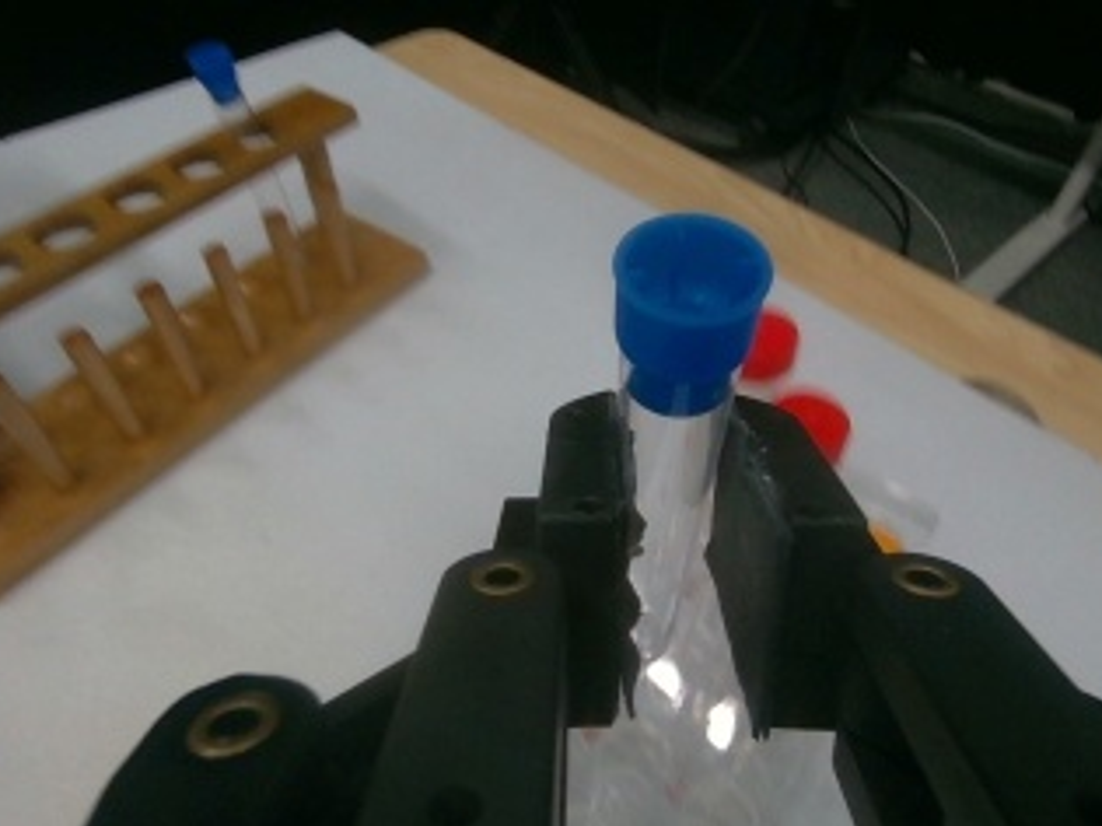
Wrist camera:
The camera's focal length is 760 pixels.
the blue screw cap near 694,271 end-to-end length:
1.9cm.
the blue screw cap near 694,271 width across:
1.2cm.
